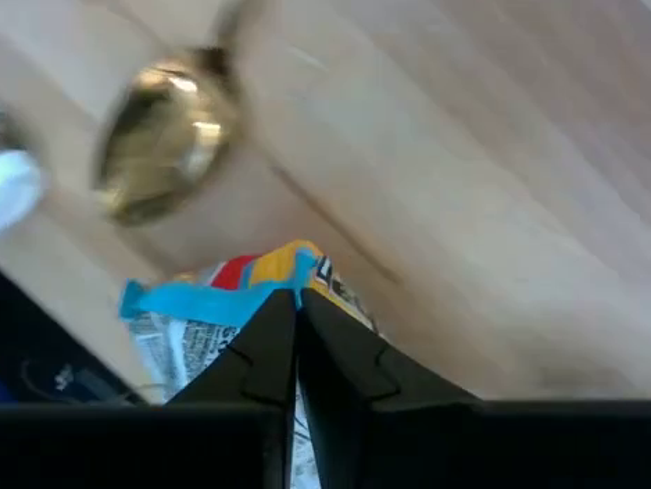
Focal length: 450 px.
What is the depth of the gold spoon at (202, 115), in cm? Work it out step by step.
Real size ≈ 3.5 cm
Opposite edges: (143, 70), (234, 140)
Apparent size = √((234 − 143)² + (140 − 70)²) = 115 px
Distance from the camera = focal length × real size / apparent size = 450 × 3.5 / 115 = 13.7 cm
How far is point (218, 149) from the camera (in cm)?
14.4
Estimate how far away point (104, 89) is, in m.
0.167
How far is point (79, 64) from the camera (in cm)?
16.6
